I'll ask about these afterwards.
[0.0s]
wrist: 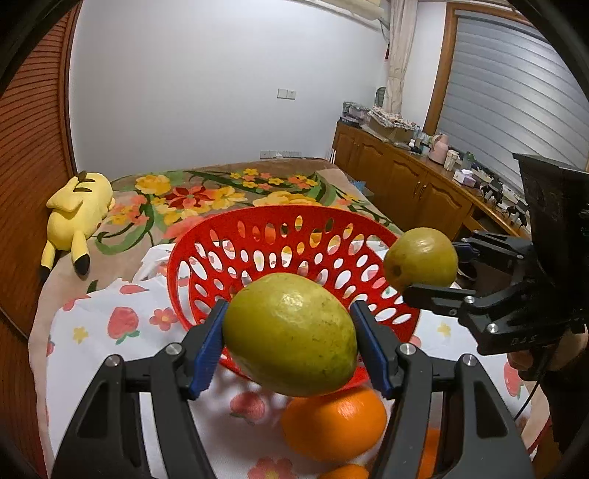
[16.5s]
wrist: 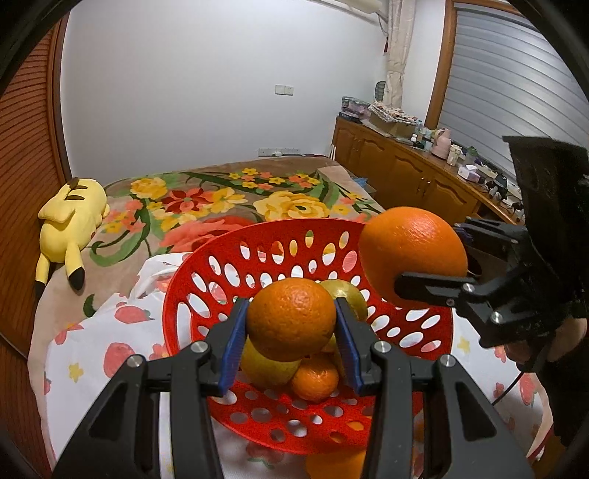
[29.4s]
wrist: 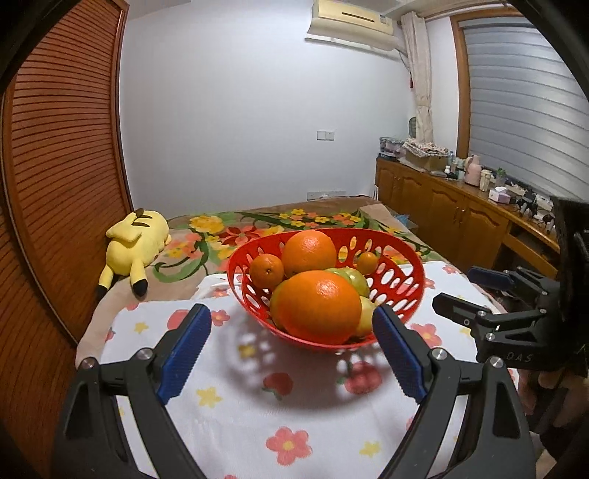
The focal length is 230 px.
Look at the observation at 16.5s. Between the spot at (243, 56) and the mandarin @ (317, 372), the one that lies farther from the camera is the spot at (243, 56).
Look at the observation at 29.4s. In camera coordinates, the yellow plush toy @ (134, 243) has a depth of 0.719 metres.
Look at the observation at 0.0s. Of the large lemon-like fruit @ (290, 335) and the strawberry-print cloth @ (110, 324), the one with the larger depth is the strawberry-print cloth.
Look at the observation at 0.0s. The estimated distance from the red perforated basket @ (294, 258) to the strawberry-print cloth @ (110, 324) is 0.264 metres.
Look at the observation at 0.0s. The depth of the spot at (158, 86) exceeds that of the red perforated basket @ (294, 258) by 0.881 metres.
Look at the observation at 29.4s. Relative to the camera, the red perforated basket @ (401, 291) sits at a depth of 0.281 metres.
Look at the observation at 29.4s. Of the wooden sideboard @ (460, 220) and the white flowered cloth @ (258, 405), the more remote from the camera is the wooden sideboard.
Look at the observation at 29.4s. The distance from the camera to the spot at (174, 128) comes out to 1.576 metres.
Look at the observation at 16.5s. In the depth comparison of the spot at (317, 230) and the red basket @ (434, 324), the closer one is the red basket @ (434, 324).
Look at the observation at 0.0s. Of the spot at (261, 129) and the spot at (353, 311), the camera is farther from the spot at (261, 129).
